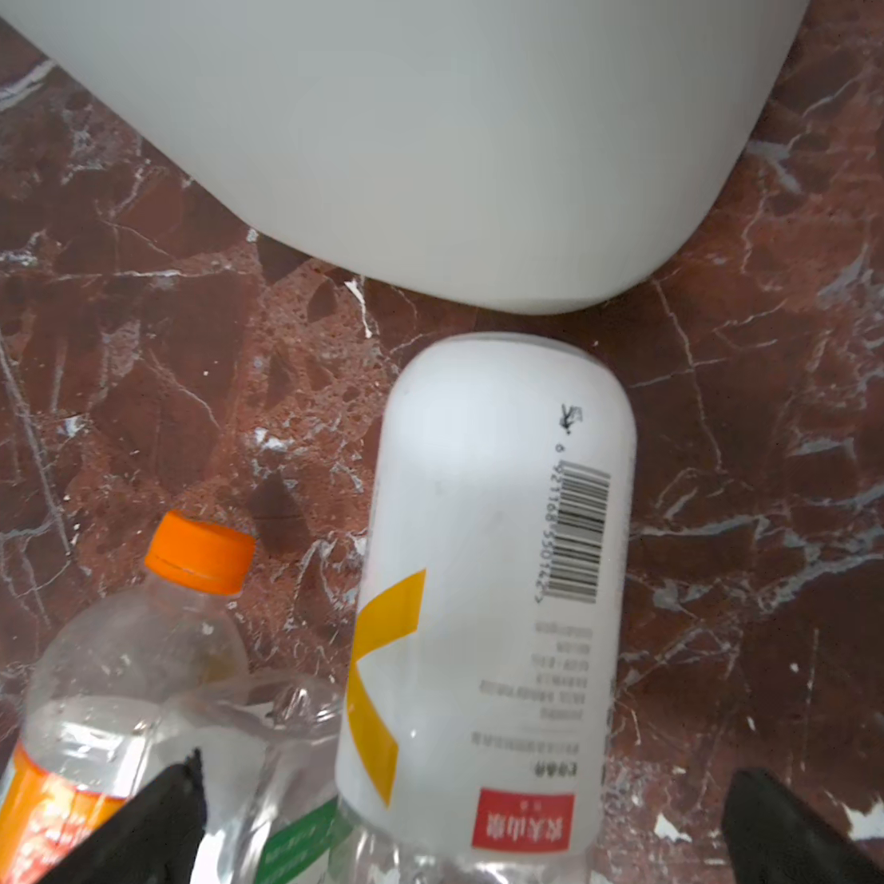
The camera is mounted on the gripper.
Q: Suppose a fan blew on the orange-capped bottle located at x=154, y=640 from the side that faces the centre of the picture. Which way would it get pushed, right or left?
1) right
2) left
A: 2
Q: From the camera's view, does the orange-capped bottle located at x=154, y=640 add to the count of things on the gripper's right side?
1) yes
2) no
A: 2
